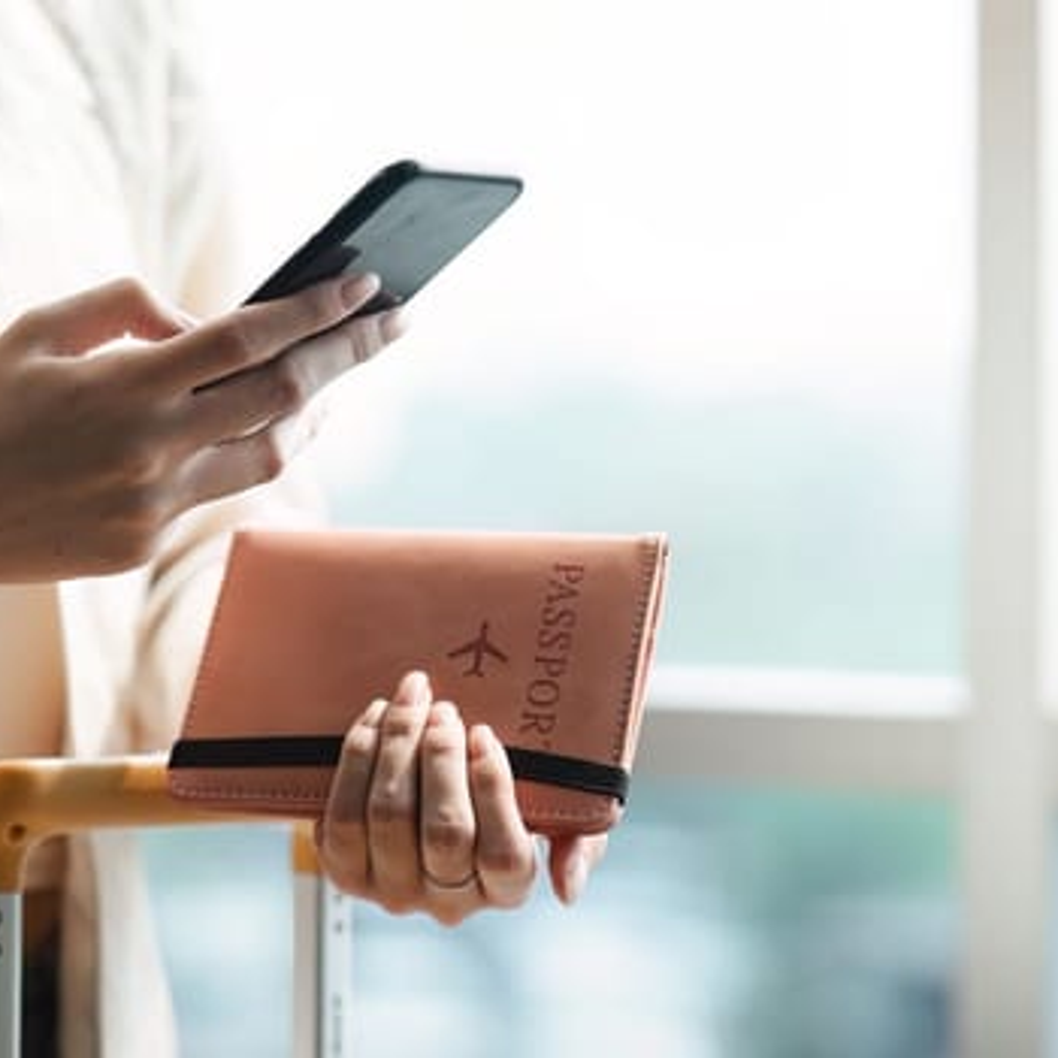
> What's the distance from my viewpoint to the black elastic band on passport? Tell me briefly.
Maybe 1.163 m.
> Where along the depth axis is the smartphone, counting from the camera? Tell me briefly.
1.084 m, roughly.
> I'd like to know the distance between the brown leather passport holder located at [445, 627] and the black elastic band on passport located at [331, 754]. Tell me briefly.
Somewhere around 0.057 m.
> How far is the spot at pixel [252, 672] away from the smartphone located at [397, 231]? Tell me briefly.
Looks like 0.174 m.
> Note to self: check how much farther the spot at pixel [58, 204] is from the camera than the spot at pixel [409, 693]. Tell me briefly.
Something like 0.206 m.
